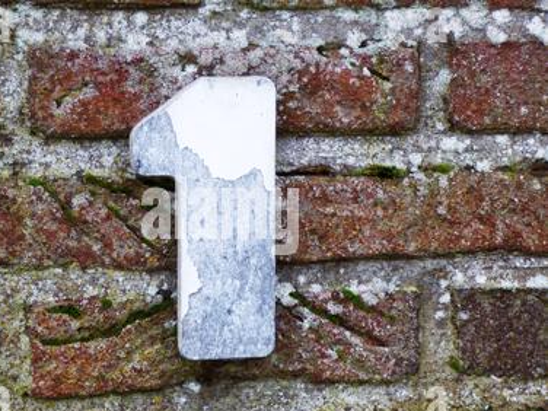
The weathered brick located at x=295, y=76 appears at a camera distance of 31.6 inches.
In this image, the depth of the spot at x=94, y=121 is roughly 31.3 inches.
distance from the house number one located at x=219, y=210 to the spot at x=171, y=376 is roughly 4.0 inches
The image puts the house number one at a depth of 30.8 inches.
Going straight from the weathered brick located at x=295, y=76 to the spot at x=220, y=388 covers 7.0 inches.
The estimated depth of the spot at x=219, y=101 from the camera is 30.5 inches.
The distance between the camera and the spot at x=171, y=376 comes out to 32.0 inches.
The distance between the lens and the spot at x=220, y=388 is 32.2 inches.
